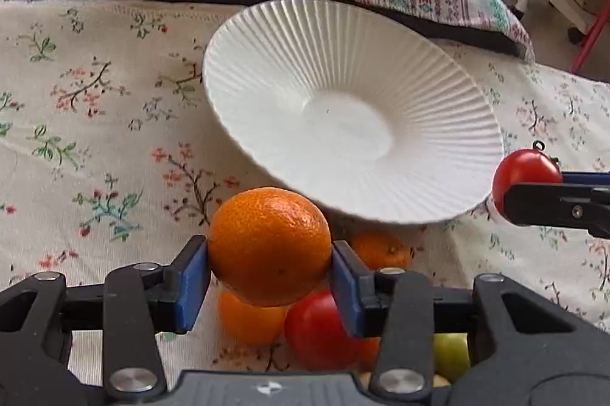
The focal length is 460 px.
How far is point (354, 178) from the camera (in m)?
0.27
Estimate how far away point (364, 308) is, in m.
0.10
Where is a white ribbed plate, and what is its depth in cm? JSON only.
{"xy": [334, 97], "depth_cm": 33.9}
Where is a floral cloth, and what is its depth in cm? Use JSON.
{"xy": [39, 135], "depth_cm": 26.5}
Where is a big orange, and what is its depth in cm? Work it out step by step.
Pixel: (269, 245)
Edge pixels: (208, 246), (330, 246)
Span in pixels = 330 - 208 = 122 px
Real span ~ 3.8 cm
Depth = focal length * real span / span in pixels = 460 * 3.8 / 122 = 14.3 cm
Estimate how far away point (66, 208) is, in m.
0.24
